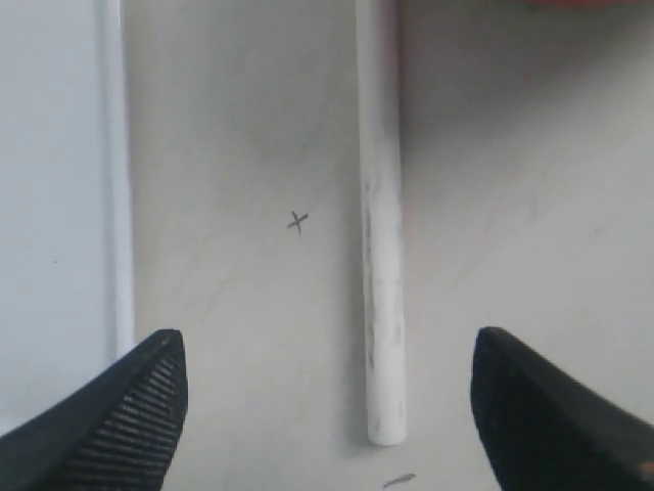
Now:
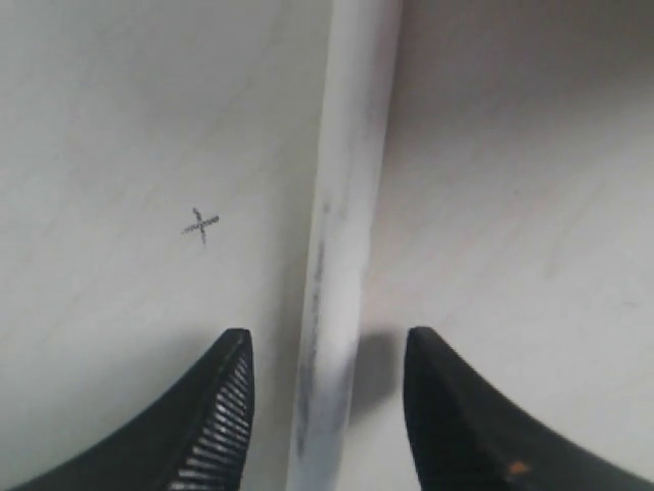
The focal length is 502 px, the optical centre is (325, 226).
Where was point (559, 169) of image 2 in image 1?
[515, 140]
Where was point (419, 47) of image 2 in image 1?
[410, 87]
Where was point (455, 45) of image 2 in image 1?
[431, 81]
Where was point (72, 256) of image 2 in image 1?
[221, 256]
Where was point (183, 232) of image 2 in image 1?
[286, 228]
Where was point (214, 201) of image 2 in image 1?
[302, 204]
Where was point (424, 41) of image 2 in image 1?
[412, 83]
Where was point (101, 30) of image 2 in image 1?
[231, 117]
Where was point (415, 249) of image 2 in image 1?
[433, 211]
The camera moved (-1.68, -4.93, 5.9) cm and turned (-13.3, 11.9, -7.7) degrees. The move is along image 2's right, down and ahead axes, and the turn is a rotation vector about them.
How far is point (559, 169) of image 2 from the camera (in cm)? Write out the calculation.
Same point in image 1: (515, 140)
Lens distortion: small
Without the rotation = (515, 140) rotated by (13.3, -11.9, 7.7) degrees = (428, 42)
Shift in x = 428 - 559 = -131 px
Pixels from centre = 428 - 325 = 103 px
Depth = (focal length · move right - pixels from centre · move ahead) / shift = (502 · (-1.68) - 103 · 5.9) / (-131) = (-843.36 - 607.7) / (-131) = -1451.06 / (-131) = 11.1 cm
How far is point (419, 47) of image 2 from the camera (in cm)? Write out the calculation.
Same point in image 1: (410, 87)
Lens distortion: small
Without the rotation = (410, 87) rotated by (13.3, -11.9, 7.7) degrees = (335, -39)
Shift in y = -39 - 47 = -86 px
Pixels from centre = -39 - 226 = -265 px
Depth = (focal length · move down - pixels from centre · move ahead) / shift = (502 · (-4.93) - (-265) · 5.9) / (-86) = (-2474.86 - (-1563.5)) / (-86) = -911.36 / (-86) = 10.6 cm
